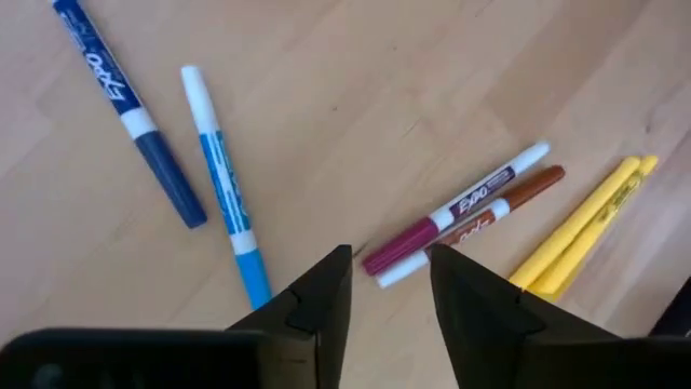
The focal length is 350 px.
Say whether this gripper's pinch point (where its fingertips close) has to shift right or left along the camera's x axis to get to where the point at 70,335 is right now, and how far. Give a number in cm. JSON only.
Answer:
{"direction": "left", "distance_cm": 3.9}

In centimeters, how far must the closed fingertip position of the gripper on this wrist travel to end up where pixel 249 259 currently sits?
8.4

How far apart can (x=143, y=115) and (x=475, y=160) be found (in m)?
0.179

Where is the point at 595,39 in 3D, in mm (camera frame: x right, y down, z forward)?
(166, -106, 232)

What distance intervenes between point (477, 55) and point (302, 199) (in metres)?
0.134

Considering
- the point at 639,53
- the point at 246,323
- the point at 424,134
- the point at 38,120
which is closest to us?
the point at 246,323

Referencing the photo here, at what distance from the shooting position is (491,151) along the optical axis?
0.216 meters

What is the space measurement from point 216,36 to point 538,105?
19.5 centimetres

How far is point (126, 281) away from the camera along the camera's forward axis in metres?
0.164

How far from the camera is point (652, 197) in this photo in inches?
10.25

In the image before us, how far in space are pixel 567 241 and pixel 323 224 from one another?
162 millimetres

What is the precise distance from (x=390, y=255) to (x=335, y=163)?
5.9 centimetres

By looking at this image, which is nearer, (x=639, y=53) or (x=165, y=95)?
(x=165, y=95)

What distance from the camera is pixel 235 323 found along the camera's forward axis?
59mm

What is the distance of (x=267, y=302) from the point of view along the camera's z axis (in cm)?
6.7

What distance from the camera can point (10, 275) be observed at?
0.151 m

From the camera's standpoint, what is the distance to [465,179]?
0.213 meters

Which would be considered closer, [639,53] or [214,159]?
[214,159]

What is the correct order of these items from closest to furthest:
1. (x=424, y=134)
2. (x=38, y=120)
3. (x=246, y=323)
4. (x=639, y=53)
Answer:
(x=246, y=323) → (x=38, y=120) → (x=424, y=134) → (x=639, y=53)

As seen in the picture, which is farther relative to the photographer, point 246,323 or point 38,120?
point 38,120

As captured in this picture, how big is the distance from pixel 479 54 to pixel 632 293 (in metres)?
0.218

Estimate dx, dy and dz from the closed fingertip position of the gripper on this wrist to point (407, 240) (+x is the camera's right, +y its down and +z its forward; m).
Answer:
(0.023, 0.005, 0.086)

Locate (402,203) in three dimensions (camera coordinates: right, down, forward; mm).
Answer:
(31, 3, 202)

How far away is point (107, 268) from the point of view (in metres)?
0.161

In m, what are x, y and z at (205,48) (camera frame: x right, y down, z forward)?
(-0.068, -0.071, 0.165)

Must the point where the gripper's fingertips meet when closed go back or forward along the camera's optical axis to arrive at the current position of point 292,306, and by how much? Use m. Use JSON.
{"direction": "back", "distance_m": 0.044}

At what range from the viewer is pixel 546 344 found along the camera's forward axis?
50 mm
